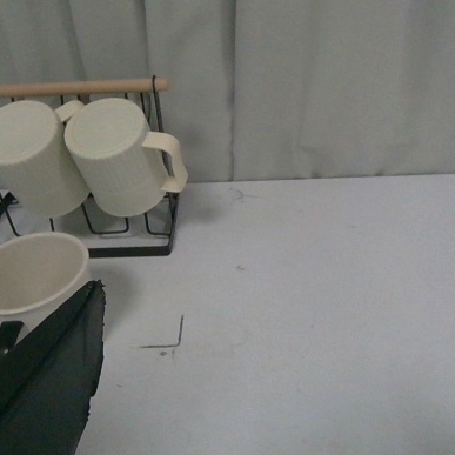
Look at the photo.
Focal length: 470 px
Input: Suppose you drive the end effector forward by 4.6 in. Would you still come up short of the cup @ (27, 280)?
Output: Yes.
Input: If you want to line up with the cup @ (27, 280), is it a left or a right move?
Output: Left.
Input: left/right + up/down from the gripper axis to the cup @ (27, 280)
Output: 7.7 in to the left, 8.5 in down.
